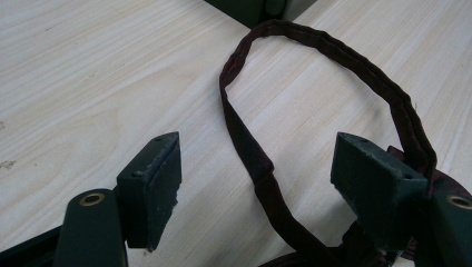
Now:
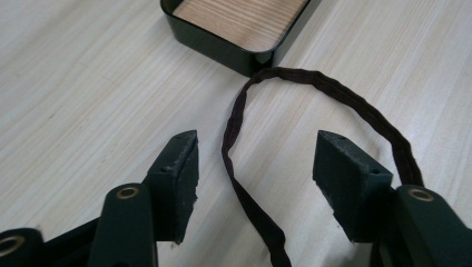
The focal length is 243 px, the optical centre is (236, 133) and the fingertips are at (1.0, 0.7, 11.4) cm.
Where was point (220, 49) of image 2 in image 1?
[234, 4]
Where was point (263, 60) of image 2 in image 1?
[273, 12]
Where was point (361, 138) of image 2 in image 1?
[359, 100]
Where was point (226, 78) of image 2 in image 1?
[234, 29]
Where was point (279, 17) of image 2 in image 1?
out of view
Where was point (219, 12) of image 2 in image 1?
out of view
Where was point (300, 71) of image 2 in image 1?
[307, 29]
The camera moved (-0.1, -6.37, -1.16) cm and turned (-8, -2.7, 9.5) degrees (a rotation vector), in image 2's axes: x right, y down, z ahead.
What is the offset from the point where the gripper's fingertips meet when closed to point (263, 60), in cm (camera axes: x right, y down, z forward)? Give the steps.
In image 1: (273, 12)
Lens distortion: small
Corrected for the turn = (273, 12) rotated by (8, 2.7, -9.5) degrees = (263, -41)
Parallax in y = -41 - 60 = -101 px
Pixels from centre = -41 - 133 = -174 px
Depth = (focal length × move down - pixels from centre × move ahead) / parallax = (243 × (-6.37) - (-174) × (-1.16)) / (-101) = (-1547.91 - 201.84) / (-101) = -1749.75 / (-101) = 17.3 cm
Right of the camera = (x - centre x) × depth / focal length = (263 - 236) × 17.3 / 243 = 1.9 cm
Down from the camera = (y - centre y) × depth / focal length = (60 - 133) × 17.3 / 243 = -5.2 cm
Offset = (right, down, depth) - fingertips = (1.9, -5.2, 17.3) - (1.0, 0.7, 11.4) = (0.9, -5.9, 5.9) cm
Is that point where the fingertips would close? no
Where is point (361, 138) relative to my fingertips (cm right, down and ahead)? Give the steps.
In image 1: (359, 100)
Lens distortion: small
Corrected for the turn = (359, 100) rotated by (8, 2.7, -9.5) degrees = (368, 41)
Parallax in y = 41 - 138 = -97 px
Pixels from centre = 41 - 133 = -92 px
Depth = (focal length × move down - pixels from centre × move ahead) / parallax = (243 × (-6.37) - (-92) × (-1.16)) / (-97) = (-1547.91 - 106.72) / (-97) = -1654.63 / (-97) = 17.1 cm
Right of the camera = (x - centre x) × depth / focal length = (361 - 236) × 17.1 / 243 = 8.8 cm
Down from the camera = (y - centre y) × depth / focal length = (138 - 133) × 17.1 / 243 = 0.4 cm
Offset = (right, down, depth) - fingertips = (8.8, 0.4, 17.1) - (1.0, 0.7, 11.4) = (7.8, -0.3, 5.7) cm
Is that point where the fingertips would close? no
